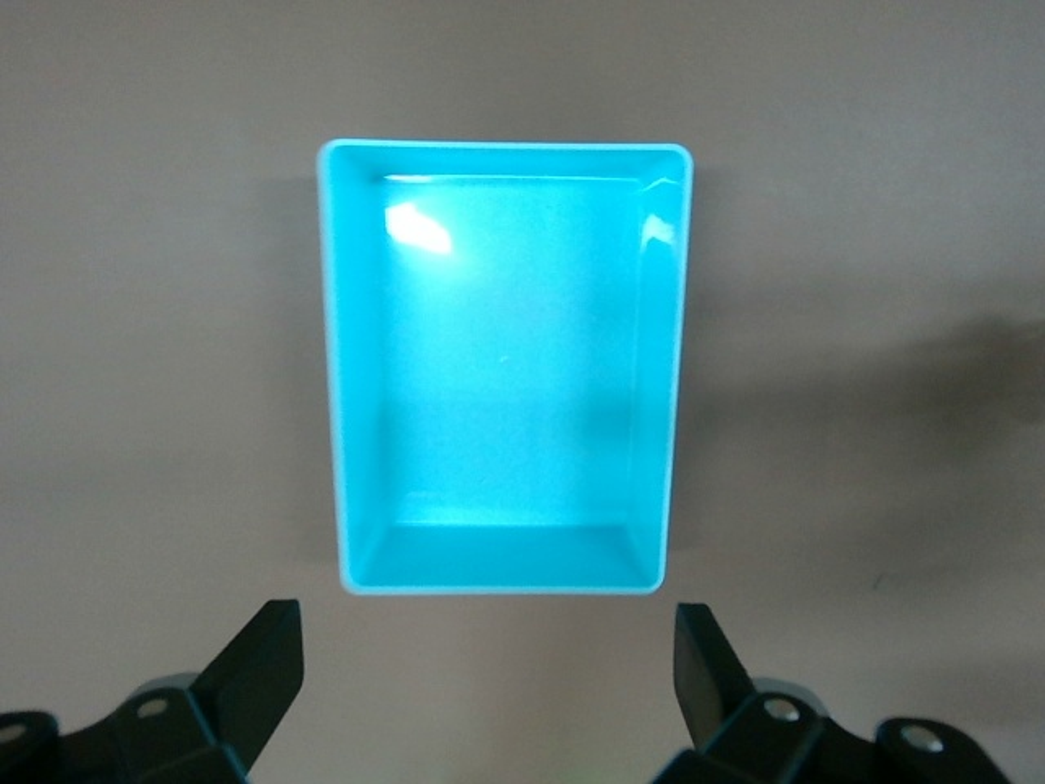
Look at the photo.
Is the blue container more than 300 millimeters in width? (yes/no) no
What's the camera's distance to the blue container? 523 millimeters
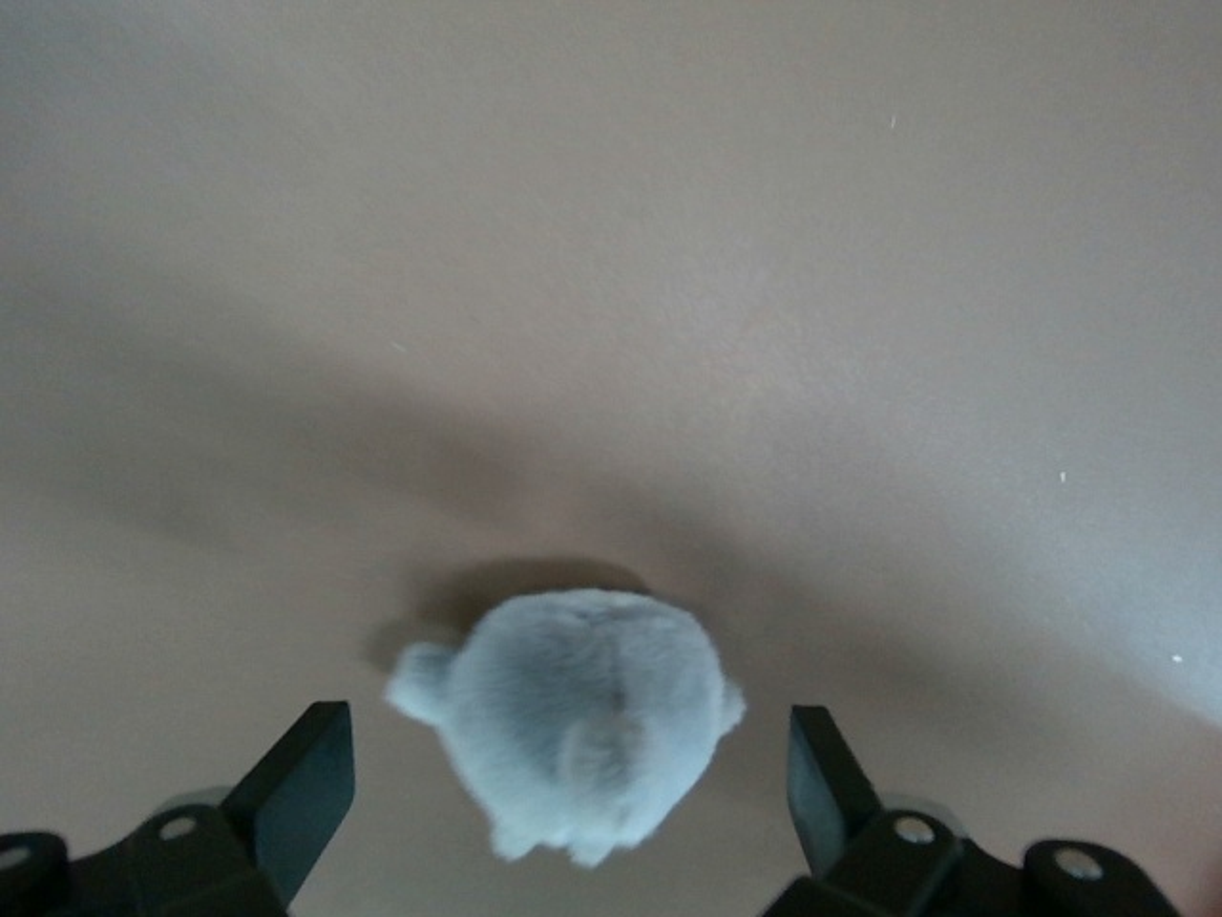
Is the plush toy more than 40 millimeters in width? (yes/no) yes
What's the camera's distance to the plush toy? 210 millimeters
